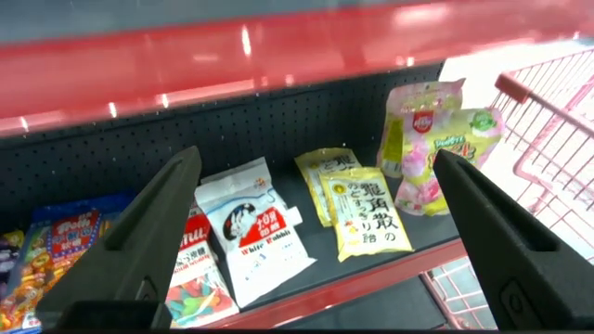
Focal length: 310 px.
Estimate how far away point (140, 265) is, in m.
0.08
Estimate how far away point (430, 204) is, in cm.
57.0
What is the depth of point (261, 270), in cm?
48.7
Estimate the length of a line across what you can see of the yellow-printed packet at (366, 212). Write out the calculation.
Physical size ≈ 12.5 cm
Opposite edges: (332, 220), (394, 206)
Apparent size = sqrt((394 - 332)^2 + (220 - 206)^2) = 64 px
